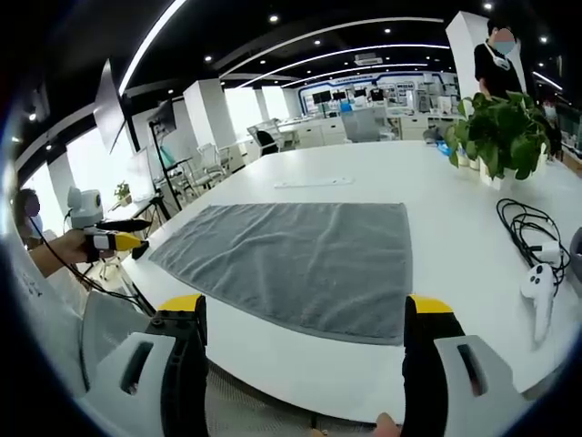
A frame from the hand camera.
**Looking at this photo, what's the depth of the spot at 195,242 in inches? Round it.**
20

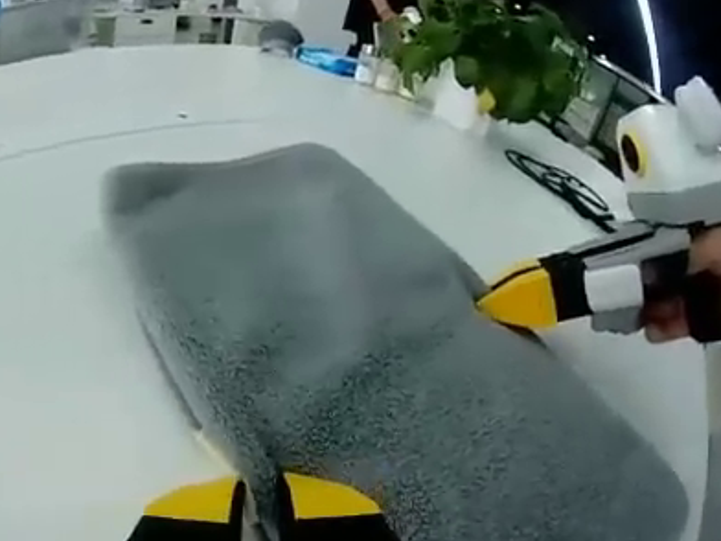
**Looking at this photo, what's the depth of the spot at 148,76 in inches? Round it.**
18

